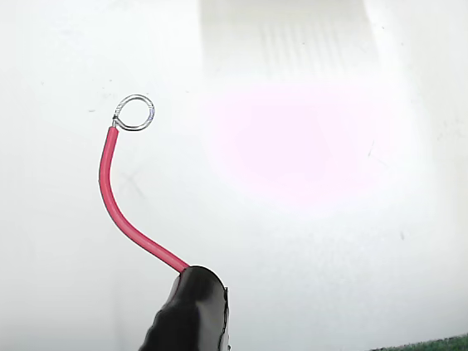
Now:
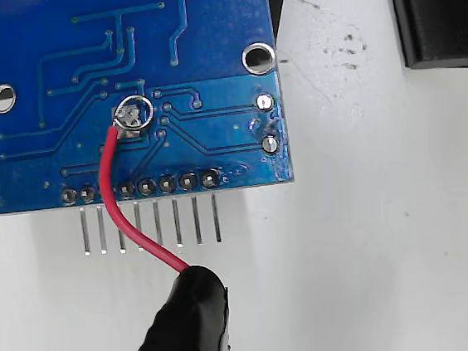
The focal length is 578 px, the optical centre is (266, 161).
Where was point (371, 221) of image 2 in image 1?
[451, 37]
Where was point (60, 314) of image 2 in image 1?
[215, 84]
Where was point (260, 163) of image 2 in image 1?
out of view
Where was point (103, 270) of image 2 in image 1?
[258, 53]
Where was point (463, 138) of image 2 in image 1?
out of view
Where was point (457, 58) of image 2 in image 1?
out of view
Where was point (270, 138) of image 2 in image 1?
out of view
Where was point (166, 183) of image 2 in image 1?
out of view
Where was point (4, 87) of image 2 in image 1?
out of view
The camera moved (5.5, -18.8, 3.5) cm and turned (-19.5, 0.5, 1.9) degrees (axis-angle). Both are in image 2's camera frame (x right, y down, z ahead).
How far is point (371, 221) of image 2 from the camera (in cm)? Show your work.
In image 1: (451, 37)
Lens distortion: too large to triangulate
Estimated depth ≈ 21.8 cm
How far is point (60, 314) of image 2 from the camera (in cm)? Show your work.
In image 1: (215, 84)
Lens distortion: too large to triangulate
Estimated depth ≈ 21.1 cm
